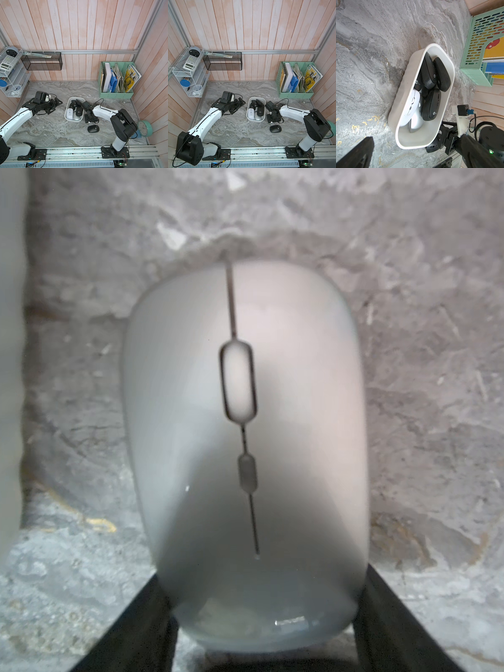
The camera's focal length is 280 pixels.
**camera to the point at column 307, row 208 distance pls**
0.069 m.

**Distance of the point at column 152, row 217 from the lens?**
It's 0.071 m away.

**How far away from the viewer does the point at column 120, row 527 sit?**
It's roughly 0.100 m from the lens.

